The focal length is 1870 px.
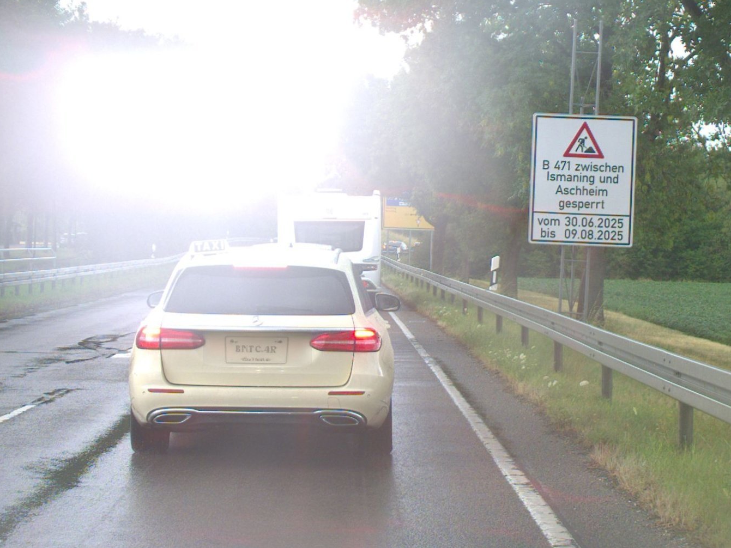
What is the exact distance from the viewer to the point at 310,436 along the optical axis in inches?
479

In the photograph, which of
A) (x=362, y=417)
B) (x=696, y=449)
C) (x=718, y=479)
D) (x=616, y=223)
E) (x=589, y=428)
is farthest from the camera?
(x=616, y=223)

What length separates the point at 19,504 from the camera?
11.0 meters

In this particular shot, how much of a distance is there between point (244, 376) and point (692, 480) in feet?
9.71

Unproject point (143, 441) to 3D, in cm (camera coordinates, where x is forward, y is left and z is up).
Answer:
(1214, 144, -108)

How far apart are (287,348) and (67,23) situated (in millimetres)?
68548

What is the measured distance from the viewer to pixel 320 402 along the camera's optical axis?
1210 cm

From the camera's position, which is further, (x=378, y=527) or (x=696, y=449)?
(x=696, y=449)

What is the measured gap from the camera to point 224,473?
12.2 metres

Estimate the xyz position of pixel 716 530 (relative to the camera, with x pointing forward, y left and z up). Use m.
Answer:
(9.65, -1.81, -1.32)

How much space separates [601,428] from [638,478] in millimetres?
3040

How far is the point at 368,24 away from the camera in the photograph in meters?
41.7

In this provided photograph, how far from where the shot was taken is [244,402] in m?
12.1

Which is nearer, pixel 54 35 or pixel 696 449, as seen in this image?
pixel 696 449

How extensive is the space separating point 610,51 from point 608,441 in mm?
28275

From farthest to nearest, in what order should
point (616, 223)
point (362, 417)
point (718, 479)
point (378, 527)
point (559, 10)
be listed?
point (559, 10) > point (616, 223) > point (362, 417) > point (718, 479) > point (378, 527)

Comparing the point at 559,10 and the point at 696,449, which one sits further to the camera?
the point at 559,10

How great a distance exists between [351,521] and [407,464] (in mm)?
2685

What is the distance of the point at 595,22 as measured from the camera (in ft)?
127

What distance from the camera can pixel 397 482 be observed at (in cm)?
1213

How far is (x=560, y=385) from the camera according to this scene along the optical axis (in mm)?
18554

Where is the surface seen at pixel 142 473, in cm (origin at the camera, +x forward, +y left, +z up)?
(1217, 145, -129)

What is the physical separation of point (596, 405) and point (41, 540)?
775 cm
